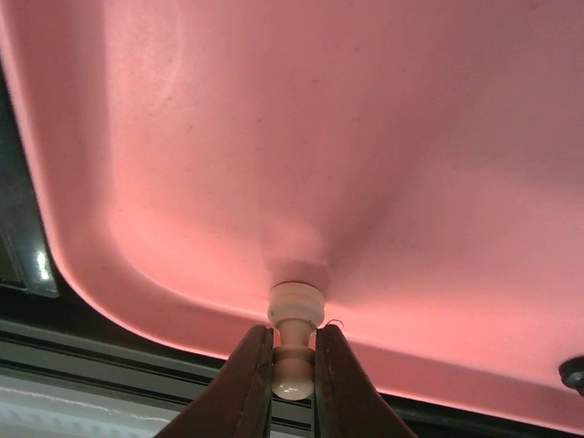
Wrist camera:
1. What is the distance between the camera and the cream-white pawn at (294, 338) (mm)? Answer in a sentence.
The estimated depth of the cream-white pawn at (294, 338) from the camera is 92 millimetres.
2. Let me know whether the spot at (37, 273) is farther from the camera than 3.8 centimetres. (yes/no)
Yes.
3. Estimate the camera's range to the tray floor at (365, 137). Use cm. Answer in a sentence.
The distance between the lens and the tray floor at (365, 137) is 7 centimetres.
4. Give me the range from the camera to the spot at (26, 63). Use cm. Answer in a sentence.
The spot at (26, 63) has a depth from the camera of 5 centimetres.
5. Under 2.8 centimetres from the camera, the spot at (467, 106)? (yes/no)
No.
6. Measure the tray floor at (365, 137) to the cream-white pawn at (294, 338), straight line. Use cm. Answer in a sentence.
Taking depth into account, the tray floor at (365, 137) and the cream-white pawn at (294, 338) are 5 centimetres apart.
